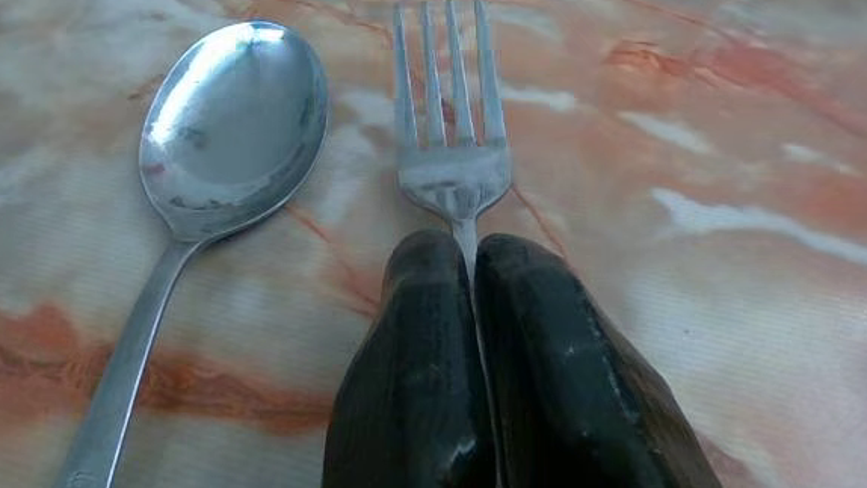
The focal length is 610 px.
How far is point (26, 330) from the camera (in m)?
0.110
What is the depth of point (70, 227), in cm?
12.7
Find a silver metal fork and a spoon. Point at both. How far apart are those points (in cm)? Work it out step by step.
Silver metal fork: pixel (456, 180), depth ≈ 13.4 cm
Spoon: pixel (234, 124), depth ≈ 12.9 cm
Gap in the image plane ≈ 4.9 cm
Depth gap = 13.4 - 12.9 = 0.5 cm
Distance = √(gap in the image plane² + depth gap²) = √(4.9² + 0.5²) = 4.9 cm
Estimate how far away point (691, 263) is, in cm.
12.1
